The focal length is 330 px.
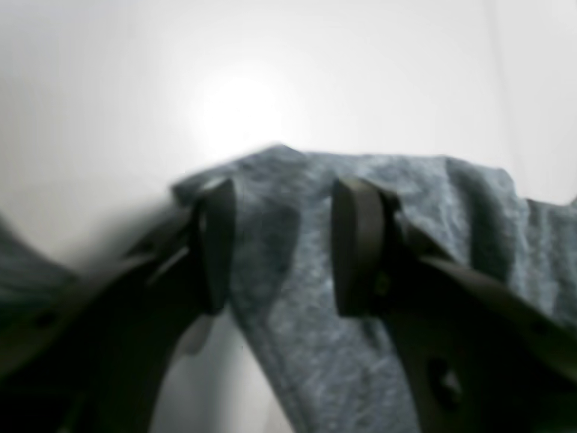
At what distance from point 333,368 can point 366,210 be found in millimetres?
97

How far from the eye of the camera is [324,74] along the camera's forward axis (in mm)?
148

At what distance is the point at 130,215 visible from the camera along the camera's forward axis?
0.349 feet

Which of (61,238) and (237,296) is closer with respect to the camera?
(61,238)

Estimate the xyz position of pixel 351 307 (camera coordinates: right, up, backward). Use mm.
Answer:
(18, -27, -95)

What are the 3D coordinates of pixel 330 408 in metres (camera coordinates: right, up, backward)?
(0.019, -0.089, -0.150)

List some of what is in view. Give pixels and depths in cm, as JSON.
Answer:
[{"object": "table", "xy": [196, 72], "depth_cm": 11.8}, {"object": "t-shirt", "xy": [464, 216], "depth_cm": 20.3}]

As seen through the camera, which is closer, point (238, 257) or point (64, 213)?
point (64, 213)

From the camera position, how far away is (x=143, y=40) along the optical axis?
0.109 m

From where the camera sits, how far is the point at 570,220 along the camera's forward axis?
0.274 metres

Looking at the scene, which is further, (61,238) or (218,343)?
(218,343)

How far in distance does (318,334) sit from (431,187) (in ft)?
0.342

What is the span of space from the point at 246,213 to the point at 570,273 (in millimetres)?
303

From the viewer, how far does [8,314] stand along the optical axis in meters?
0.089

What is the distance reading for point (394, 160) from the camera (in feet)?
0.555

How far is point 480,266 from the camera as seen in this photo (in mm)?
213

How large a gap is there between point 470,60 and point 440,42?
0.032m

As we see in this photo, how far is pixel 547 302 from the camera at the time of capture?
0.262 meters
